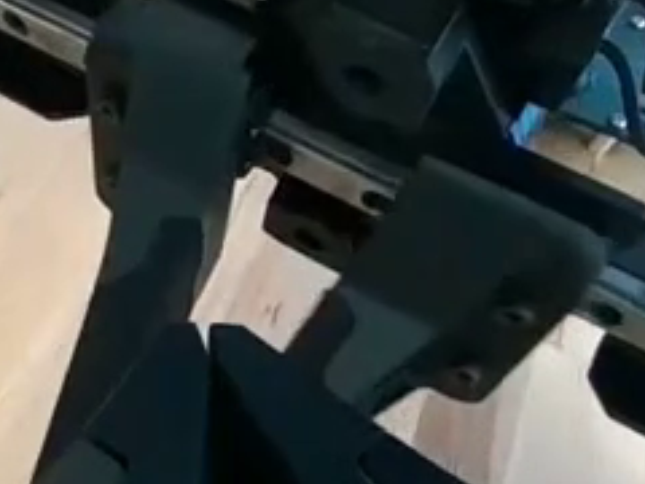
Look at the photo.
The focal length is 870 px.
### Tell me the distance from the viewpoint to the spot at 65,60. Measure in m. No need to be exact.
About 0.18 m

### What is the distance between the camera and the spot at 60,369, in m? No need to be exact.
About 0.39 m

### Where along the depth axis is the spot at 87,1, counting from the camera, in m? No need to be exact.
About 0.16 m

